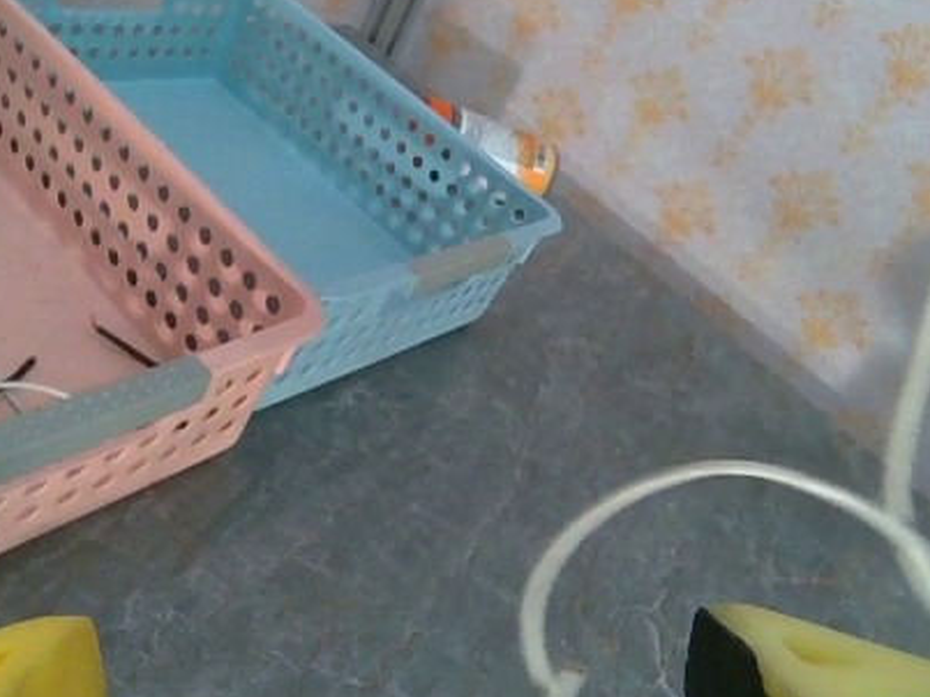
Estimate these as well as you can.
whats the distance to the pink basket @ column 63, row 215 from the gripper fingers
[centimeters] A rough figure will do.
38cm
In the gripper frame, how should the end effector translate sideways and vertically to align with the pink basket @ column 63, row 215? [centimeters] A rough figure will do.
16cm left, 7cm down
